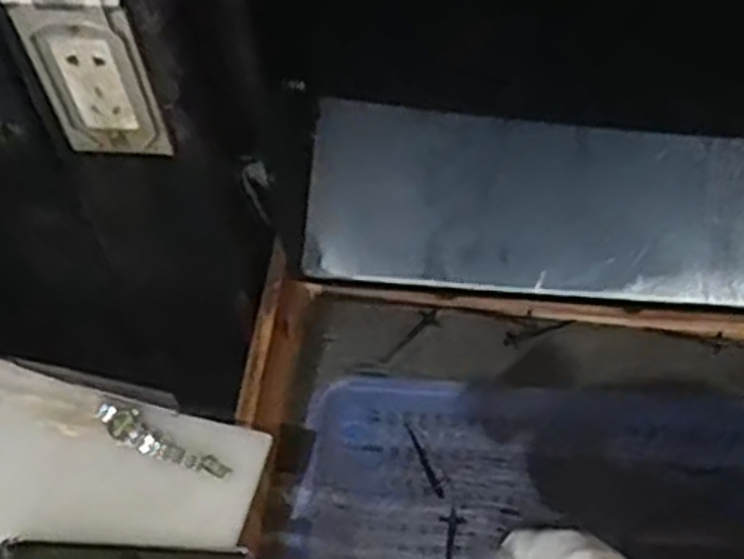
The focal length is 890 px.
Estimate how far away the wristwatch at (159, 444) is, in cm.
59.8
